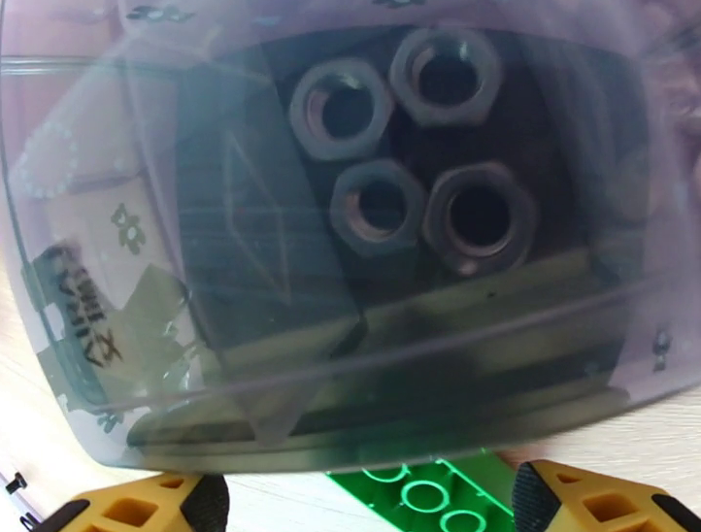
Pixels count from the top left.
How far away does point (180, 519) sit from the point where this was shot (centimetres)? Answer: About 6.3 cm from the camera.
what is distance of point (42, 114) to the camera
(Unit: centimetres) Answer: I'd estimate 6.0 cm.
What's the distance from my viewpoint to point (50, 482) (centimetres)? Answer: 25.8 cm.
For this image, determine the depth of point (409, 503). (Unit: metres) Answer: Maybe 0.099 m.
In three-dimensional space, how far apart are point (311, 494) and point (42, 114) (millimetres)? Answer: I get 151 mm.
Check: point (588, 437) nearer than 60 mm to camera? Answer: Nope.
